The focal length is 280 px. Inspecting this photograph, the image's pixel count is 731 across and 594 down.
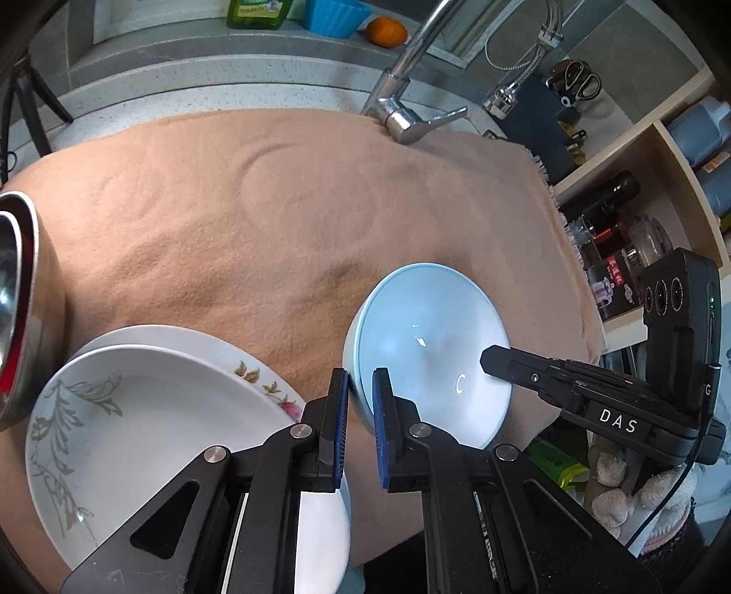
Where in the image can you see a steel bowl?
(23,299)

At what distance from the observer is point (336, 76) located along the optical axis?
345mm

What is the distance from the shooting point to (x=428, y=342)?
161 millimetres

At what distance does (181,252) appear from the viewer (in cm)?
16.4

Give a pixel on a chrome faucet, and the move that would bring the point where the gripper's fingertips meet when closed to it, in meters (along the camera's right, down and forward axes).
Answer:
[405, 123], offset (0.052, -0.242, 0.142)

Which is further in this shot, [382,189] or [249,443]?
[382,189]

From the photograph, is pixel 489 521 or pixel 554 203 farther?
pixel 554 203

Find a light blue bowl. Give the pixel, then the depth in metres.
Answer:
[434, 347], 0.162 metres

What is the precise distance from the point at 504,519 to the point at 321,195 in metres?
0.24

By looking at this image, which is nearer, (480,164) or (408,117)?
(408,117)

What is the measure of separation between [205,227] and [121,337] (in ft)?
0.33

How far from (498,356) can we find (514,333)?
14.4 cm

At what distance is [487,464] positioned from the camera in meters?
0.07

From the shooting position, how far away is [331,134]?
0.858 feet

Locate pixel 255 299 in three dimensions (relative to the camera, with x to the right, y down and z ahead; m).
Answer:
(-0.069, -0.003, 0.178)

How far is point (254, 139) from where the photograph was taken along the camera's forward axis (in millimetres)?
221

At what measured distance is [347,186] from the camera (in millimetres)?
243

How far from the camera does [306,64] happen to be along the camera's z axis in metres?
0.30

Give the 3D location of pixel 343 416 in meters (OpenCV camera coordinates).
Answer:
(-0.006, 0.038, 0.091)

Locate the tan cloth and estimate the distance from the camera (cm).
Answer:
(274, 220), 20.2 cm

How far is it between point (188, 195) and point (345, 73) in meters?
0.35
